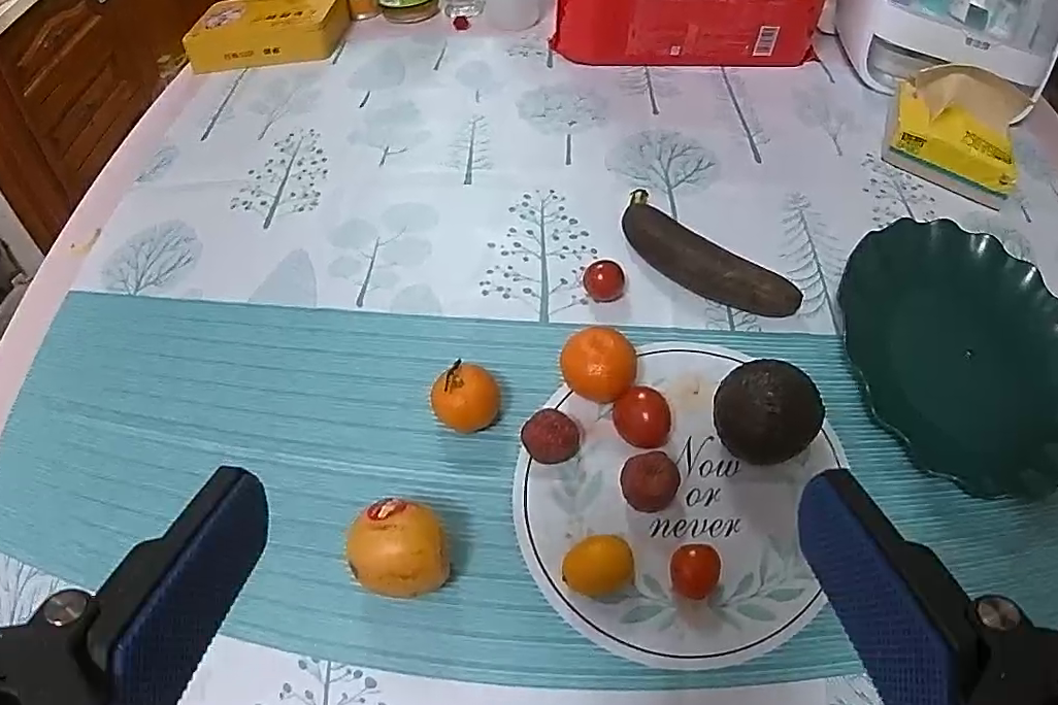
> Does the big orange seen at 600,361 measure wider than 6 centimetres across?
[1] No
[2] Yes
[1] No
> how far between the small yellow fruit seen at 600,561 and the big orange seen at 600,361
[1] 11 centimetres
[2] 22 centimetres
[1] 11 centimetres
> What's the range from the camera to the white plate?
[1] 23 centimetres
[2] 33 centimetres
[3] 46 centimetres
[2] 33 centimetres
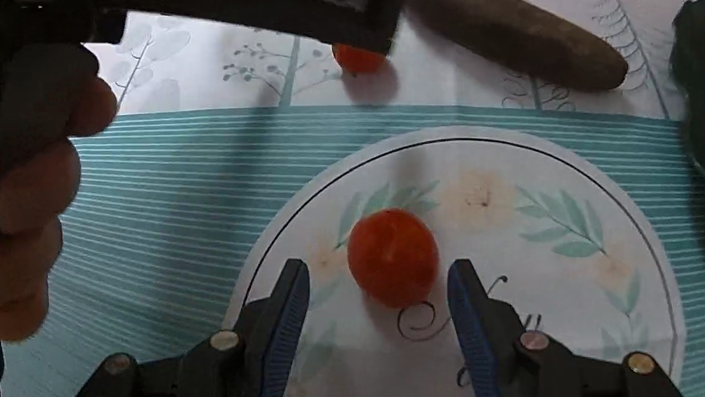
> What's the range from the camera to the larger shiny tomato seen at 391,247?
[1] 12 centimetres
[2] 6 centimetres
[1] 12 centimetres
